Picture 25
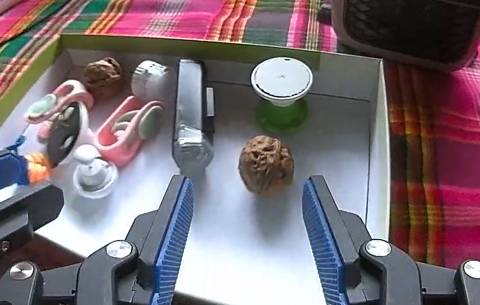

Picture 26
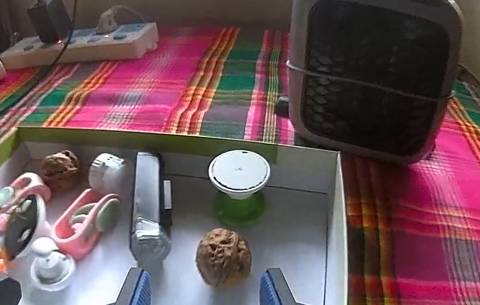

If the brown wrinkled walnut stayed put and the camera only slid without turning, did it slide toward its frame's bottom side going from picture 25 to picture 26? no
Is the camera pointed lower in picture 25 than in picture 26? yes
